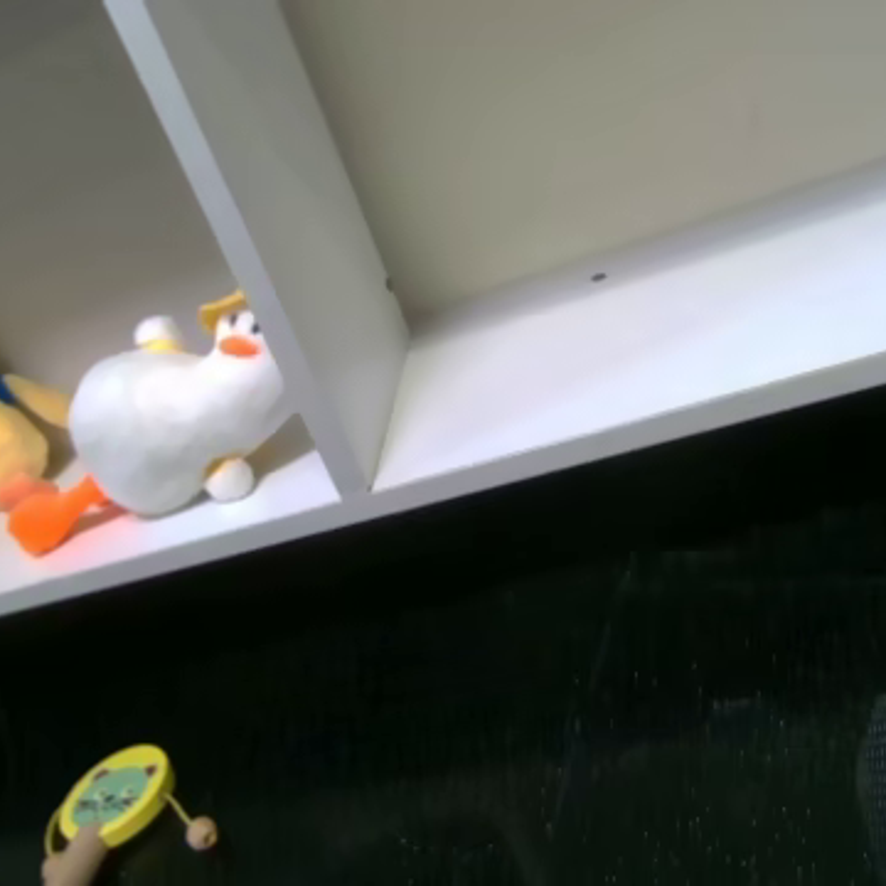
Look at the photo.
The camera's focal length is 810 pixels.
> Which side of centre, left or right, is the only one the white plush duck is present in?
left
> Which is safer from a crop that removes the bottom part of the photo, the yellow rattle drum or the white plush duck?
the white plush duck
> With 12 o'clock as straight ahead, which is closer to the direction of the yellow rattle drum for a viewer at the camera looking where it looks: 9 o'clock or 3 o'clock?
9 o'clock
